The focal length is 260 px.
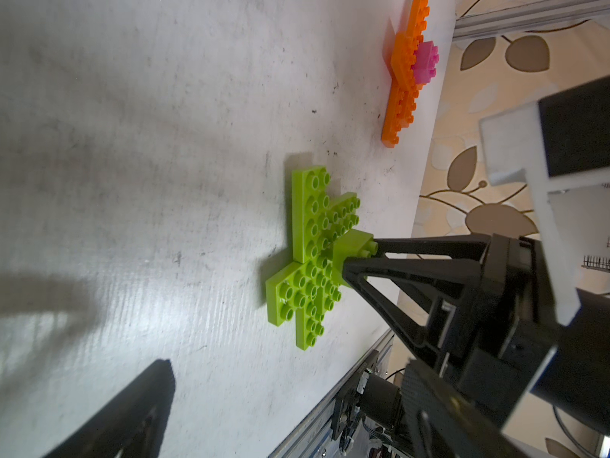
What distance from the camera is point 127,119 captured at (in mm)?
92

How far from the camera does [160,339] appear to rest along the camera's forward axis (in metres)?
0.120

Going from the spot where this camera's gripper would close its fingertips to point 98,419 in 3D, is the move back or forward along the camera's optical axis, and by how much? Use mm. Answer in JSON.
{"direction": "back", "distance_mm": 33}

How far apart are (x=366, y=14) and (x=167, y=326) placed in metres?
0.286

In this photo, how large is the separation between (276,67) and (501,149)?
125 millimetres

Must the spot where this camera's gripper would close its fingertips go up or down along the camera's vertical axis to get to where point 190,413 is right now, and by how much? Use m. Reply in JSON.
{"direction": "down", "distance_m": 0.050}

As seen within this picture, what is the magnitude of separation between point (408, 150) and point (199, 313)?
1.461 feet

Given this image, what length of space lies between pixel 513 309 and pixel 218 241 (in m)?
0.152

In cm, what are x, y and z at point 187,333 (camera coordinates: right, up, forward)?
(-6.4, -5.2, 13.3)

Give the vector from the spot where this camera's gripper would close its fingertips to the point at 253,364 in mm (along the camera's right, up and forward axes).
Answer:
(-33, -44, 94)

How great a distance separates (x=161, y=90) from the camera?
0.330 feet

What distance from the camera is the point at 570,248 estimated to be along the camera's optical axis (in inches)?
4.85

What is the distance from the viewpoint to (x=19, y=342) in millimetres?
77

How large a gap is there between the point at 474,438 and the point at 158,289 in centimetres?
12.2

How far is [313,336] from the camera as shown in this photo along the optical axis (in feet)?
0.779

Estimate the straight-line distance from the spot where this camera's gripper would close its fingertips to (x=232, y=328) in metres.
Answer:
0.080

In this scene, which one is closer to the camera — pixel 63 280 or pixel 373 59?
pixel 63 280

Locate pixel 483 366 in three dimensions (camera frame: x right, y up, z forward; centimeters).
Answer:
(8.4, -6.1, 12.7)

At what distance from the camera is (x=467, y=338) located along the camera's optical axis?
143 millimetres

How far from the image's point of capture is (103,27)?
0.267 ft

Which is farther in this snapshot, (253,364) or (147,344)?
(253,364)

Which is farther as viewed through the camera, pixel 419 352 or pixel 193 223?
pixel 419 352

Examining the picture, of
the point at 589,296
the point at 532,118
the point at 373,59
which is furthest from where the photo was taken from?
the point at 373,59

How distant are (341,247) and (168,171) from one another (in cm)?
13.2

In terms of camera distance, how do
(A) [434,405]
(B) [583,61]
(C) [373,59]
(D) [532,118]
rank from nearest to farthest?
(A) [434,405] < (D) [532,118] < (C) [373,59] < (B) [583,61]

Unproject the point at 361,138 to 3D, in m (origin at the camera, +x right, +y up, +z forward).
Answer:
(0.060, 0.092, 0.283)

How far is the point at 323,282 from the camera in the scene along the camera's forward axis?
0.701 ft
